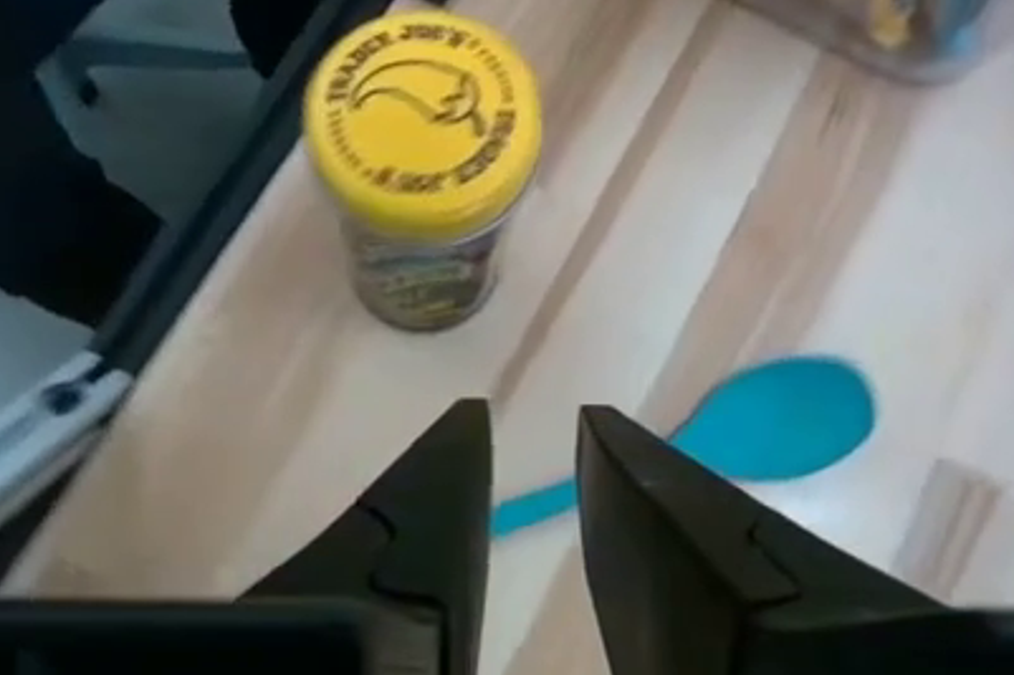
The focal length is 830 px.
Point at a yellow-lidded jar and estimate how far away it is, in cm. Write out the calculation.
Position in the image: (423, 94)
Endpoints: (333, 199), (540, 131)
Size in the image = √((540 - 333)² + (199 - 131)²) = 218 px
Actual size ≈ 4.4 cm
Distance = focal length · actual size / size in the image = 830 · 4.4 / 218 = 16.8 cm
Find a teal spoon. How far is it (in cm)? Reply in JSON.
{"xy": [782, 420], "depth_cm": 25.0}
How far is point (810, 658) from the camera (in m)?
0.05
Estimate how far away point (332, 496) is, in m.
0.25
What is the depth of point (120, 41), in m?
1.04
